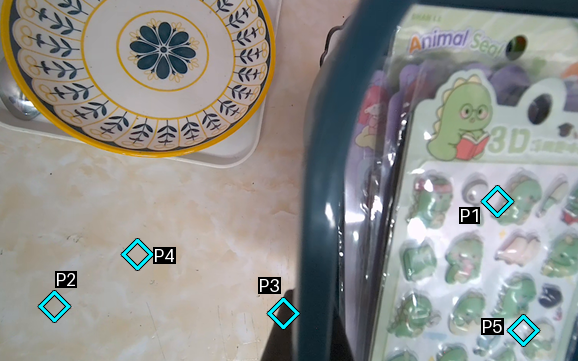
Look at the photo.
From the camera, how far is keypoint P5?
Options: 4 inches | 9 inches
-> 4 inches
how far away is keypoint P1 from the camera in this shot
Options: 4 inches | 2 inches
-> 4 inches
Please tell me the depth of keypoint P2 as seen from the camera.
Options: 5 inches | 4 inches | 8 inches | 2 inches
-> 8 inches
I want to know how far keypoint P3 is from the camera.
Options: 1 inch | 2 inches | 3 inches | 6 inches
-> 3 inches
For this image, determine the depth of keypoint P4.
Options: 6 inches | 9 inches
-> 9 inches
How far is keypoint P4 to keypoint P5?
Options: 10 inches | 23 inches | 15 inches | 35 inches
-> 10 inches
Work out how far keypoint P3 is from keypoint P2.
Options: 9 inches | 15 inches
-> 9 inches
